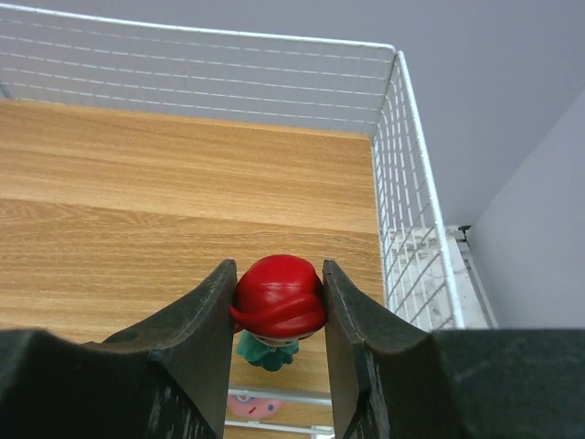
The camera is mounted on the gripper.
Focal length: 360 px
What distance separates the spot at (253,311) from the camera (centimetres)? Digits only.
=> 12.7
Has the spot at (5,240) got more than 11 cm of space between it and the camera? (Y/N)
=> Y
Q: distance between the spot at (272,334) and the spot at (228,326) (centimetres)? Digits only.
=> 1.6
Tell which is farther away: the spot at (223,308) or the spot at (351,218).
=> spot at (351,218)
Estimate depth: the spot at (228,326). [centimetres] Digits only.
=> 11.7
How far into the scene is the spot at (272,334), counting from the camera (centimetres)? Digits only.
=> 12.4
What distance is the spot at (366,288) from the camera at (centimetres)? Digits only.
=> 20.3
